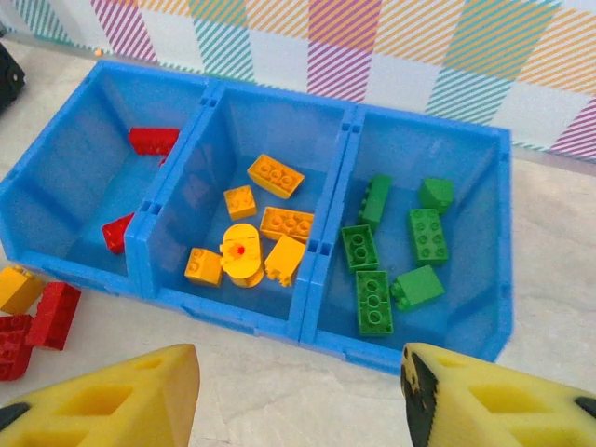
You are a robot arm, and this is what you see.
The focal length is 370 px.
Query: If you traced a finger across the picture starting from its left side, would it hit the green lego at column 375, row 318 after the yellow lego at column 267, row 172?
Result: Yes.
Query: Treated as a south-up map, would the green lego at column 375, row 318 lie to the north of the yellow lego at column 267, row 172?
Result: Yes.
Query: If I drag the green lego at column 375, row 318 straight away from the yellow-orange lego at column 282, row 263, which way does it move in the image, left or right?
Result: Right.
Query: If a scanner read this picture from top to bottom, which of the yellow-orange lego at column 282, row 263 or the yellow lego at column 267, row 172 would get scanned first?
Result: The yellow lego.
